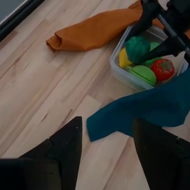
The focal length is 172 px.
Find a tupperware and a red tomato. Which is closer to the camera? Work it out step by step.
Tupperware: pixel (120, 71), depth ≈ 37.2 cm
Red tomato: pixel (162, 69), depth ≈ 41.6 cm
Comparison: 37.2 < 41.6
Answer: tupperware
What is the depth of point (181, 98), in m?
0.37
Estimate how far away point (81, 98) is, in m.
0.41
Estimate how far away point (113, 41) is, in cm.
47.9
